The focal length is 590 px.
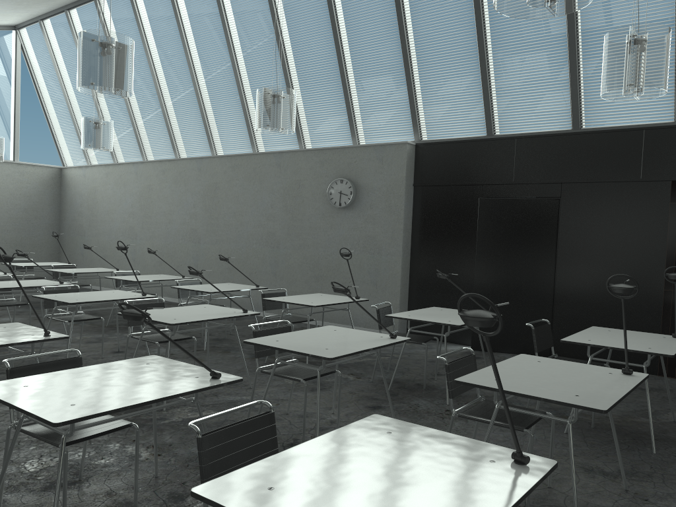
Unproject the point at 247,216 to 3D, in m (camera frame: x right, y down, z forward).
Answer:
(-1.42, -0.58, 9.21)

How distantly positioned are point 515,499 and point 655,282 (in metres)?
5.17

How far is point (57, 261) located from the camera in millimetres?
12725

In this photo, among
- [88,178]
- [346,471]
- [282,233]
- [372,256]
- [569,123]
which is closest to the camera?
[346,471]

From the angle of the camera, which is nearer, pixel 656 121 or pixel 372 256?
pixel 656 121

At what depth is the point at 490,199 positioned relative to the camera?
681 centimetres

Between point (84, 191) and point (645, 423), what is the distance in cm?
1111

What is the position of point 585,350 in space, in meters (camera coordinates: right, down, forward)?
(2.71, 1.06, 6.39)

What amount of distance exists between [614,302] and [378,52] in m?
4.17

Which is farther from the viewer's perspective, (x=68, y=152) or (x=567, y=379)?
(x=68, y=152)

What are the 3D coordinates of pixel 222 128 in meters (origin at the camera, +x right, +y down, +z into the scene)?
(-1.92, -2.07, 9.70)

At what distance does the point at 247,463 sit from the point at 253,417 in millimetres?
161

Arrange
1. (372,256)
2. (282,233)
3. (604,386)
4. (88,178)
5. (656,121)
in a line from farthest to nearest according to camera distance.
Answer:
(88,178)
(282,233)
(372,256)
(656,121)
(604,386)

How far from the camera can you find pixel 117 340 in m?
6.75

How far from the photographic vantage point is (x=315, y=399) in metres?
4.73

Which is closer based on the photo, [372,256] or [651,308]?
[651,308]

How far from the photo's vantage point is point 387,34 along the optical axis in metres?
7.38

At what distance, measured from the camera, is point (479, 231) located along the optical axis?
6857 millimetres

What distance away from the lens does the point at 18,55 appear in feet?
39.8

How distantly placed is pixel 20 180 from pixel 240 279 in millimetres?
5967

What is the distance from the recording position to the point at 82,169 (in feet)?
39.9

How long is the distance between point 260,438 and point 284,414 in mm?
2209

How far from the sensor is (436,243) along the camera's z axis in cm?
746
